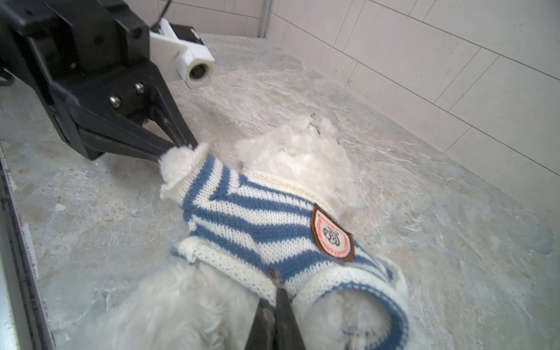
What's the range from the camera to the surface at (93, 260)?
156 millimeters
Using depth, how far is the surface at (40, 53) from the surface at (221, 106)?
259 millimeters
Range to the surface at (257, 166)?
158 millimeters
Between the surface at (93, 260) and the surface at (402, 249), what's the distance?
326 millimeters
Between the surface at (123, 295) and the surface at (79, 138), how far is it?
112 millimeters
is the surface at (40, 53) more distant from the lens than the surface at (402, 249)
nope
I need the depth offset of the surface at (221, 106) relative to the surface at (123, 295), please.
206 millimeters
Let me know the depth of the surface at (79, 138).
142 millimeters
